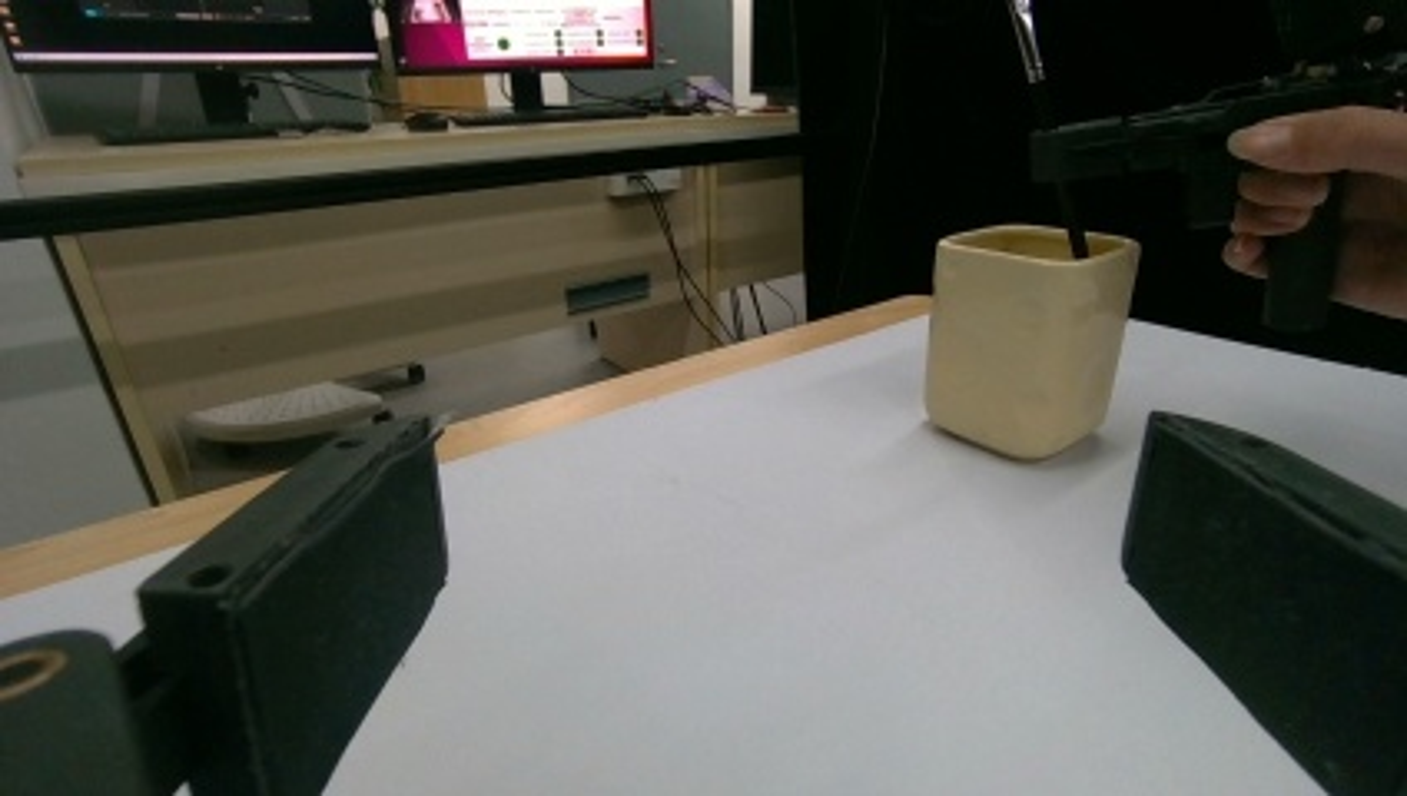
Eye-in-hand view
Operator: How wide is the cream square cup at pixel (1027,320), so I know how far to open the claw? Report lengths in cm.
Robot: 9.7 cm.
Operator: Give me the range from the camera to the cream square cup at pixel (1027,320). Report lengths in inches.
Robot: 13.8 in.
